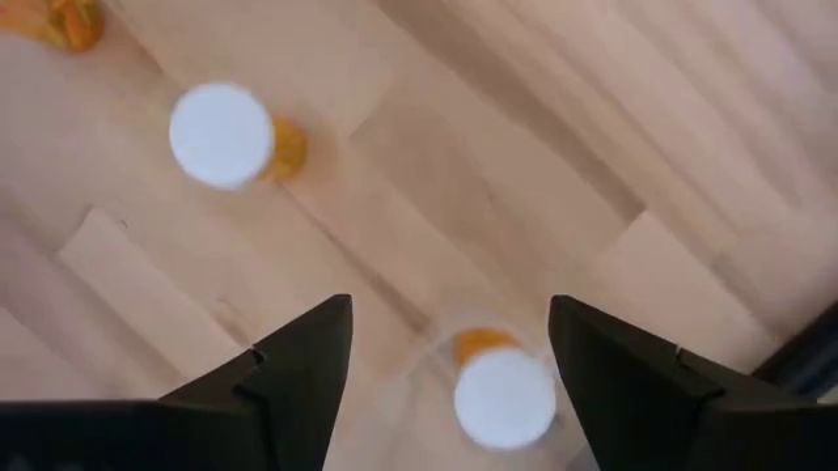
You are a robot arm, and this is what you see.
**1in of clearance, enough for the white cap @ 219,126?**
no

